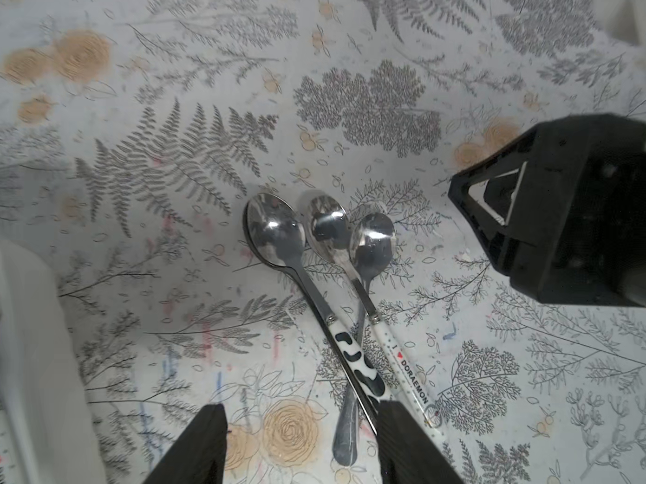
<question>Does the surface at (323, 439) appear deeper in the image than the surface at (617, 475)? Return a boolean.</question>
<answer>False</answer>
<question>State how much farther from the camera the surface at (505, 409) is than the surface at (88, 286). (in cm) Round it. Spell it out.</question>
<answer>Four centimetres</answer>
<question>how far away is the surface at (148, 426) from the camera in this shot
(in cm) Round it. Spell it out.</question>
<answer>Nineteen centimetres</answer>
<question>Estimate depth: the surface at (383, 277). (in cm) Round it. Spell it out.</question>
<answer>Twenty-five centimetres</answer>
